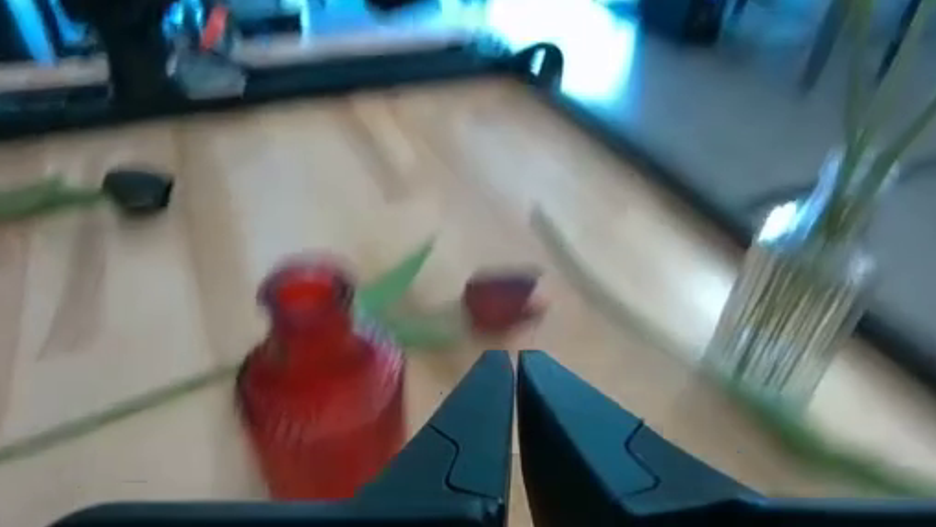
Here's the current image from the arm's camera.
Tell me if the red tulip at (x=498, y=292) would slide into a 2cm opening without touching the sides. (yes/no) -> no
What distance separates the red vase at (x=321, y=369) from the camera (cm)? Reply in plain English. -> Looking through the camera, the red vase at (x=321, y=369) is about 19cm away.
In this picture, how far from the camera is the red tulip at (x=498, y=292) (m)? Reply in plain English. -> The red tulip at (x=498, y=292) lies at roughly 0.33m from the camera.
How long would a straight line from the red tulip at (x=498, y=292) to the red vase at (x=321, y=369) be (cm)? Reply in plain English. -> A straight line from the red tulip at (x=498, y=292) to the red vase at (x=321, y=369) would be 16cm long.
